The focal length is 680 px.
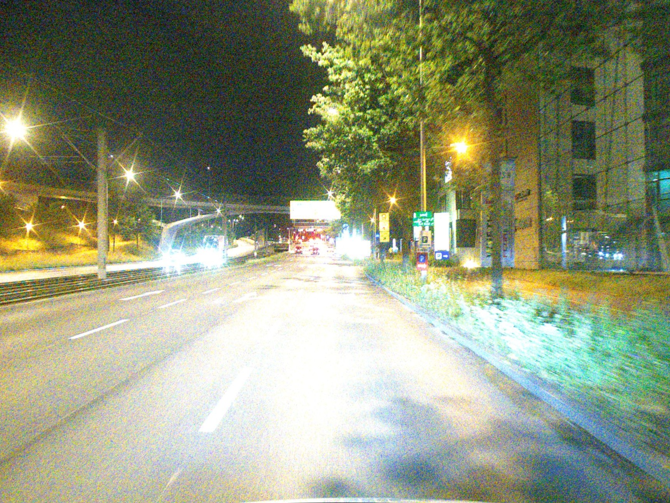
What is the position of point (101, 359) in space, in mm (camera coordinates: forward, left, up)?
(9408, 3226, -1422)

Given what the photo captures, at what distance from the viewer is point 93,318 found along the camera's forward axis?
48.4 ft

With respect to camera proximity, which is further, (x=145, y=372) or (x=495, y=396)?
(x=145, y=372)

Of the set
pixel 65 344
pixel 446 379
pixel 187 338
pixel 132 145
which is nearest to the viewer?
pixel 446 379

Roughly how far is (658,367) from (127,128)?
28708mm

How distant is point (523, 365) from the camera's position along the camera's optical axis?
8599 millimetres

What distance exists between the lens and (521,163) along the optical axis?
47.7 metres

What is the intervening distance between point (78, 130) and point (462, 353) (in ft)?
92.1

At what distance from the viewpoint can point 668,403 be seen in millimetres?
6313

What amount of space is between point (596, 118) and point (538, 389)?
41.7 meters

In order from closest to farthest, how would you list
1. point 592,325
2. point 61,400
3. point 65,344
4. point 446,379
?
point 61,400, point 446,379, point 592,325, point 65,344

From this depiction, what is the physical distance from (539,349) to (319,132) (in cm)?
2254

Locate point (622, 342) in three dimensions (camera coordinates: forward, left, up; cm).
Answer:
(813, -347, -105)

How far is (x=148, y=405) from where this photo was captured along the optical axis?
672cm

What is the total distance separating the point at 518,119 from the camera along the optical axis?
48585 mm

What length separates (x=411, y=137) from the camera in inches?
1142

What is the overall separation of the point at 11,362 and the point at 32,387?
6.01 feet

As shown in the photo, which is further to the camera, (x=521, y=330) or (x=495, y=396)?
(x=521, y=330)

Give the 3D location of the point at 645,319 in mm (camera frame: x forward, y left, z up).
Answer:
(8726, -4028, -837)

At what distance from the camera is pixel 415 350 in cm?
1062

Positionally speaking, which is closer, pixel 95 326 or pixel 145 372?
pixel 145 372

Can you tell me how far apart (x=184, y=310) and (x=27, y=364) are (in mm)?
8083

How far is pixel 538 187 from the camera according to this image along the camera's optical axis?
44.1 metres
